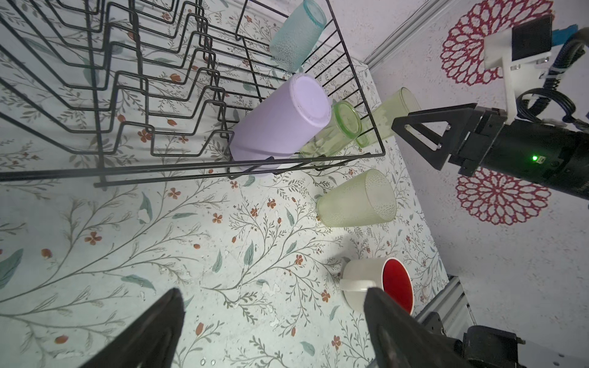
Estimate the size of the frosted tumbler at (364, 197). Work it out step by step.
Actual size: about 12.9 cm
Edges: (317, 205), (394, 193)
Apparent size = sqrt((394 - 317)^2 + (205 - 193)^2) = 78 px
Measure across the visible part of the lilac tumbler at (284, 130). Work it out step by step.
Actual size: about 6.6 cm
Edges: (261, 103), (299, 148)
Apparent size = sqrt((299 - 261)^2 + (148 - 103)^2) = 59 px
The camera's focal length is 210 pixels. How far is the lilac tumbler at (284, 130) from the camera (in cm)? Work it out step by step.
Depth = focal length * actual size / apparent size = 210 * 6.6 / 59 = 23.5 cm
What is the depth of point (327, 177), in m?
0.439
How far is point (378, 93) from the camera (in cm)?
79.9
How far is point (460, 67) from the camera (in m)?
0.594
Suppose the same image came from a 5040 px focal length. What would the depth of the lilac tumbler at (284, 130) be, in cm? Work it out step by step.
Depth = focal length * actual size / apparent size = 5040 * 6.6 / 59 = 563.8 cm
